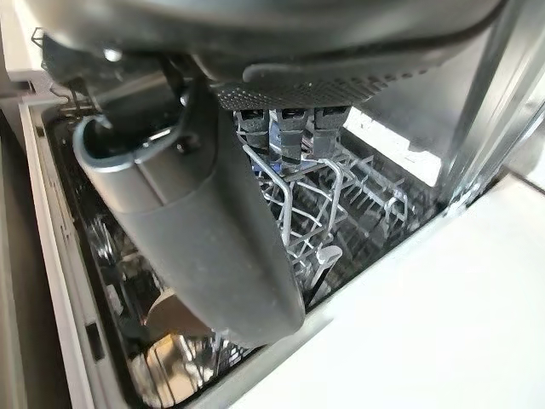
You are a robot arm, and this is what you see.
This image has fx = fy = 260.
<question>Between point (186, 217) and point (354, 100), how much farther out is the latter?</question>
<answer>0.9in.</answer>
<question>Please compute the straight-line distance between point (151, 153) and point (218, 197).</question>
<answer>0.6in.</answer>
<question>Looking at this photo, is point (287, 290) farther from the camera than point (218, 197)?</question>
<answer>Yes.</answer>
<question>Under 0.8in from the camera, point (340, 37)?</question>
<answer>No.</answer>
